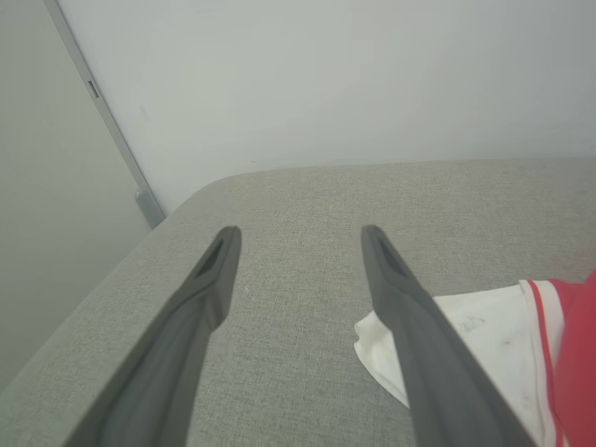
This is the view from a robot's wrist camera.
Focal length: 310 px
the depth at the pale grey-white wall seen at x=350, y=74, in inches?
21.3 inches
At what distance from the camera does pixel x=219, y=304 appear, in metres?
0.084 metres
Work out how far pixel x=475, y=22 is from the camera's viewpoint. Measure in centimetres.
44.0 centimetres
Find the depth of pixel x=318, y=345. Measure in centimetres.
21.3 centimetres
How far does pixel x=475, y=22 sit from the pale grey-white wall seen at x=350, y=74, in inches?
8.2 inches
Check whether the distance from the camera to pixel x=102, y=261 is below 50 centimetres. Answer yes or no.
no
